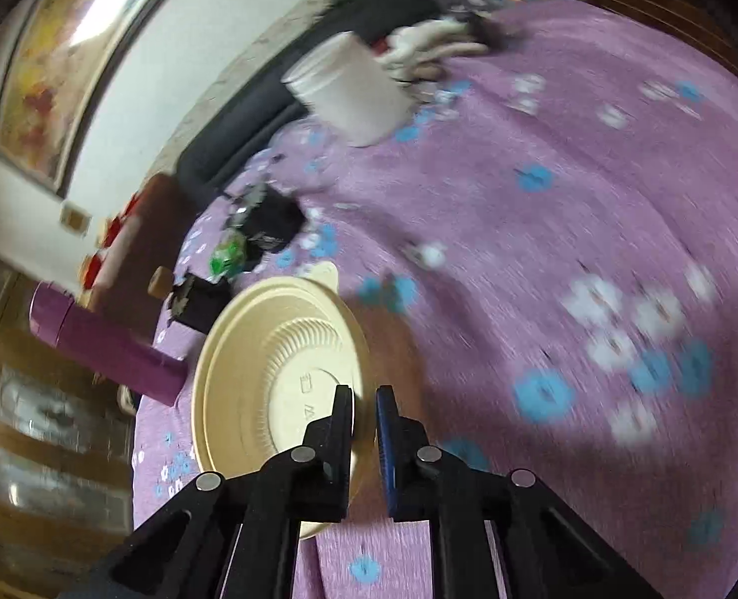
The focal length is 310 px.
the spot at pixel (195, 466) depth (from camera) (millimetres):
246
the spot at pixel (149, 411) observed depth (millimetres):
364
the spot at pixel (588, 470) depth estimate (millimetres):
88
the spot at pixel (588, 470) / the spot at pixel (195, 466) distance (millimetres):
331
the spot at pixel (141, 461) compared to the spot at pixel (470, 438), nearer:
spot at pixel (470, 438)
